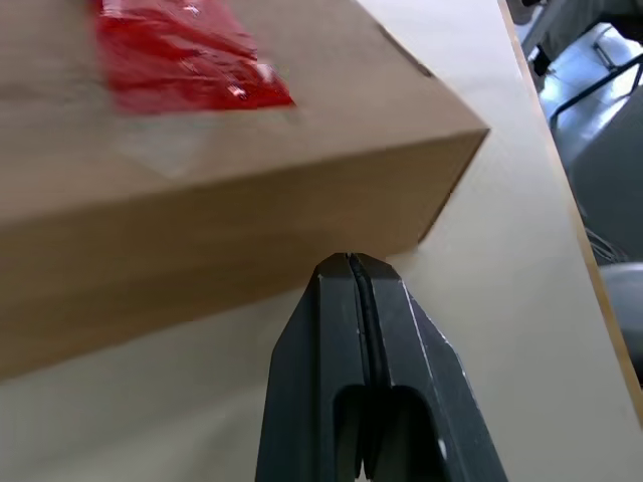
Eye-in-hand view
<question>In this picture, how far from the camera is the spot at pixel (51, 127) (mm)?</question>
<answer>Close to 86 mm.</answer>
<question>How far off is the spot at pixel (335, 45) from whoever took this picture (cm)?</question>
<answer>Estimated at 12.9 cm.</answer>
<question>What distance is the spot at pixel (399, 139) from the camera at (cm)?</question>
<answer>9.9 cm, roughly.</answer>
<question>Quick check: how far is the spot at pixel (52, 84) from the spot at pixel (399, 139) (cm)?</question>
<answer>Straight line: 8.5 cm.</answer>
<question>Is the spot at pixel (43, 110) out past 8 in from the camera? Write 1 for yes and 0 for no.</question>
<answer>0</answer>
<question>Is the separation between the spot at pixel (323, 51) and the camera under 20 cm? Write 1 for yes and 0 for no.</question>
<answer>1</answer>
